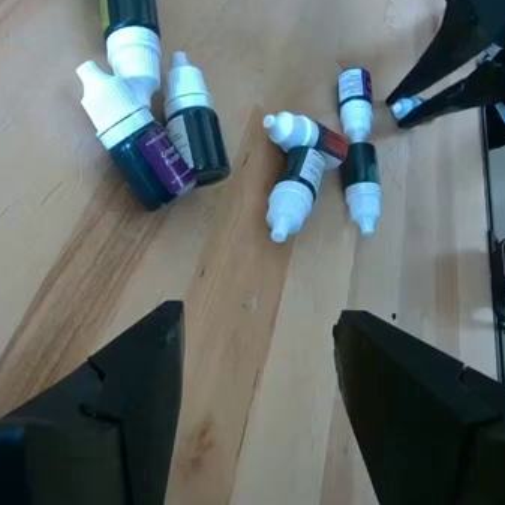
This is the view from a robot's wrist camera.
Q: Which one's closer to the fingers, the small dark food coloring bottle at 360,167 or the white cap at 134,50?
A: the white cap
